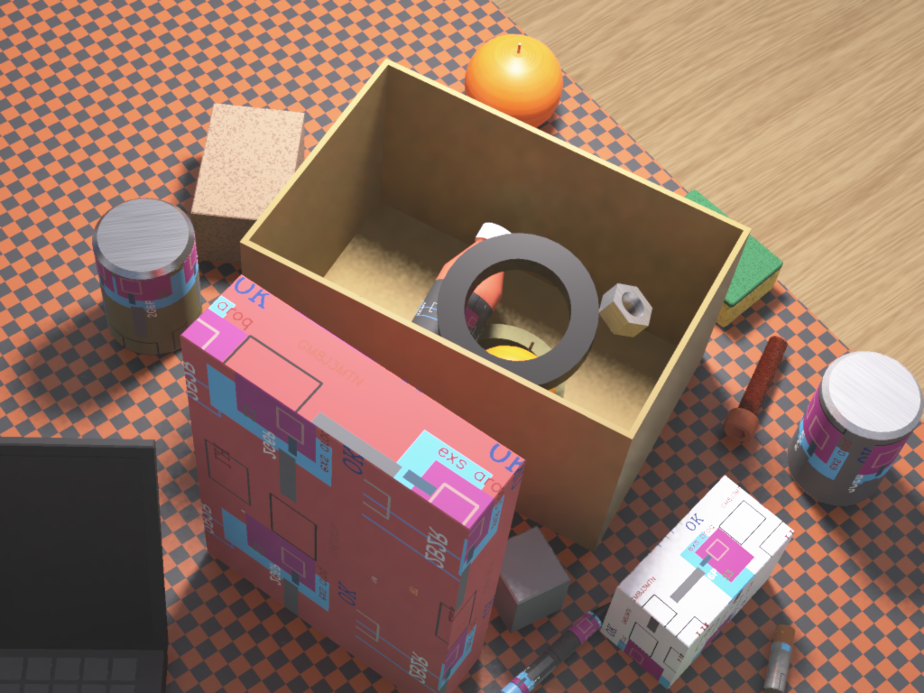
Where along the depth axis is the box near <346, 490>, counting from the camera?
=> It's roughly 93.4cm from the lens.
What depth would a depth sensor at the camera report for the spot at <788, 275>?
=> 229.3cm, roughly.
Quick one: depth of the battery near <779, 659>?
=> 113.8cm.
Depth of the bolt near <755, 392> from the viewer?
=> That's 125.0cm.
Checking: how far is the spot at <206, 533> from my camera right now?
=> 113.8cm from the camera.
Report the point-to-point distance between the battery near <779, 659> and the bolt near <755, 392>.
=> I get 21.6cm.
distance from camera to the spot at <227, 234>?
=> Looks like 126.8cm.
